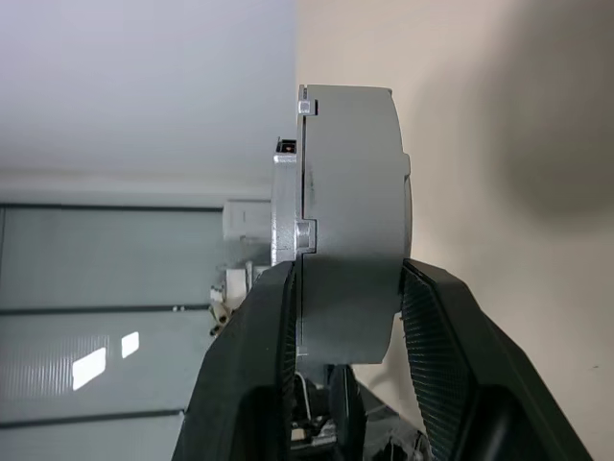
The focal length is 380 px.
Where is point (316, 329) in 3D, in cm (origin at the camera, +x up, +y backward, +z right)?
(-2.6, -9.8, 0.3)

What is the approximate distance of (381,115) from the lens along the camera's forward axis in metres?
0.10

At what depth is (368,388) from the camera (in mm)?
354

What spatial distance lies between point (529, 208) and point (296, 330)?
11.8 cm

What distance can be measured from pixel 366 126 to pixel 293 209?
0.098ft

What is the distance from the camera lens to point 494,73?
179 millimetres

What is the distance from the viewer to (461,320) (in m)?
0.07

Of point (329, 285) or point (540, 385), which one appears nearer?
point (540, 385)

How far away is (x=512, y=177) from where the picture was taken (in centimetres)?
16.7

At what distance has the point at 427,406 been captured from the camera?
0.08 m

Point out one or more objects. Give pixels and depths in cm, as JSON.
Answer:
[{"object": "housing", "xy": [350, 221], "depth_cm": 9.1}]

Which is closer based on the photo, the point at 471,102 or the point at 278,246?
the point at 278,246

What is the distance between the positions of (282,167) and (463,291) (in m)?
0.06

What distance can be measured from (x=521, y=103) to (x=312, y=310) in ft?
0.45

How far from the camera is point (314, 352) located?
0.10 metres

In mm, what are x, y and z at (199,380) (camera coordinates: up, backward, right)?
(-24, -61, -17)

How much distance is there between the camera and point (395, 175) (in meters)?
0.09

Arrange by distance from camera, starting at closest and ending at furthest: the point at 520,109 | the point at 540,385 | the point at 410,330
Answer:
the point at 540,385 < the point at 410,330 < the point at 520,109
